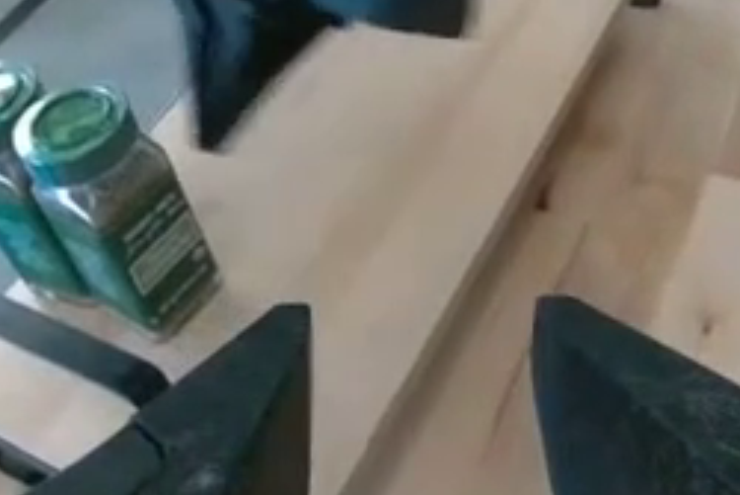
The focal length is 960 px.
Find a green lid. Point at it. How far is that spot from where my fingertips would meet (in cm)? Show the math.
Where the fingertips would meet: pixel (415, 345), depth ≈ 11.0 cm
Green lid: pixel (78, 134), depth ≈ 34.6 cm
Forward = object depth − fingertip depth = 34.6 − 11.0 = 23.6 cm
Right of the fingertips ≈ -10.0 cm
Down from the fingertips ≈ -3.4 cm
Total distance = √(forward² + right² + down²) = √(23.6² + (-10.0)² + (-3.4)²) = 25.9 cm
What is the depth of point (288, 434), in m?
0.082
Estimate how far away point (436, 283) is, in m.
0.402
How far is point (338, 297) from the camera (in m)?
0.408
